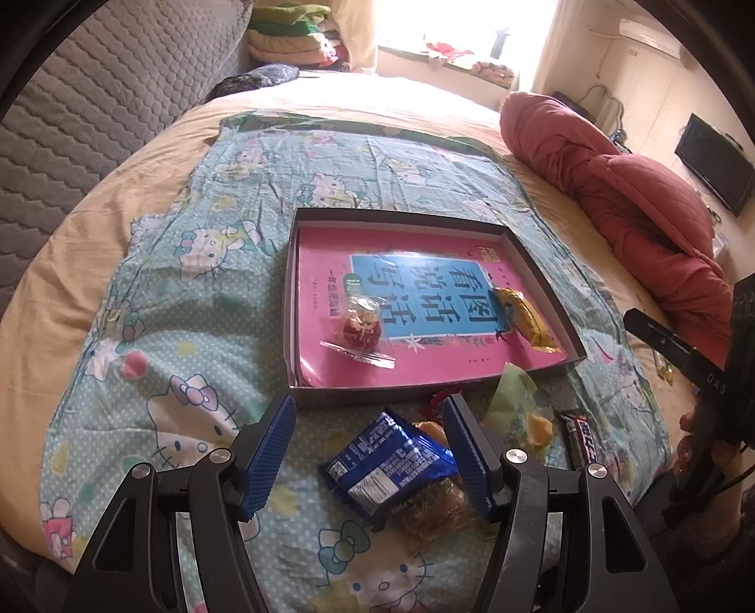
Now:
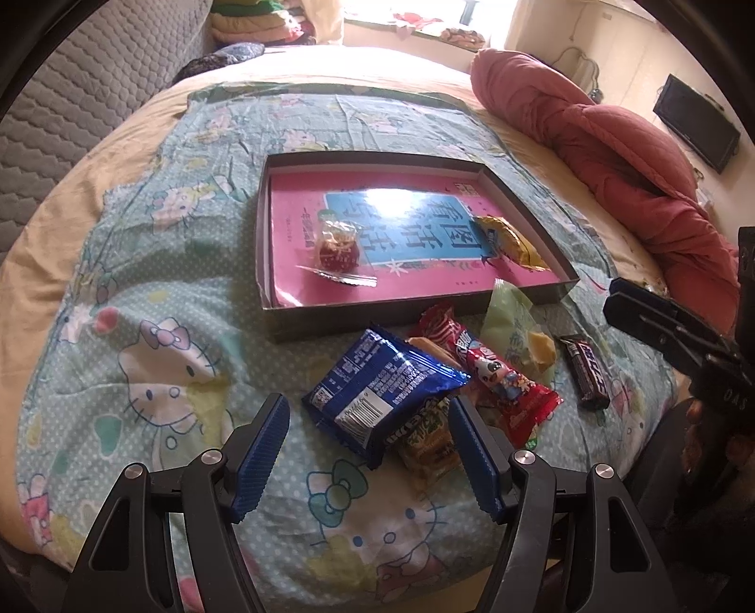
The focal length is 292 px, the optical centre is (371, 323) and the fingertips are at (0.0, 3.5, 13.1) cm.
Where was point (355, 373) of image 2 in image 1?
[369, 452]
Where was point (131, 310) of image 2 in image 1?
[159, 361]
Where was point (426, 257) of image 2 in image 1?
[443, 333]
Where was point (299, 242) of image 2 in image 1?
[324, 309]
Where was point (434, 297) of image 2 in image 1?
[445, 384]
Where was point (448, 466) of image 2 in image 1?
[440, 532]
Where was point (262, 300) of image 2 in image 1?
[288, 375]
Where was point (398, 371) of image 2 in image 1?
[406, 457]
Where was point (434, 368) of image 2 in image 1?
[438, 453]
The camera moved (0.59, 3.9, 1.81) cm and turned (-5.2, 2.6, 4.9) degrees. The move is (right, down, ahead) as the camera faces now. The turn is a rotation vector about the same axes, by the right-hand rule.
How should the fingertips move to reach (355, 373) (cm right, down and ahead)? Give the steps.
In image 1: (369, 452)
Lens distortion: too large to triangulate
Depth: about 16.2 cm
Right of the camera = (x - centre x) * depth / focal length = (355 - 371) * 16.2 / 292 = -0.9 cm
Down from the camera = (y - centre y) * depth / focal length = (373 - 323) * 16.2 / 292 = 2.8 cm
From the fingertips = (right, down, depth) - fingertips = (-0.9, 2.8, 16.2) - (0.0, 3.5, 13.1) = (-0.9, -0.7, 3.1) cm
Between the fingers? no
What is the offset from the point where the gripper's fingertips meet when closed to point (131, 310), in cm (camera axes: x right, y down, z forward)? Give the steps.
In image 1: (159, 361)
Lens distortion: too large to triangulate
Depth: about 16.8 cm
Right of the camera: about -18.5 cm
Down from the camera: about -1.0 cm
From the fingertips = (right, down, depth) - fingertips = (-18.5, -1.0, 16.8) - (0.0, 3.5, 13.1) = (-18.5, -4.5, 3.7) cm
Between the fingers? no
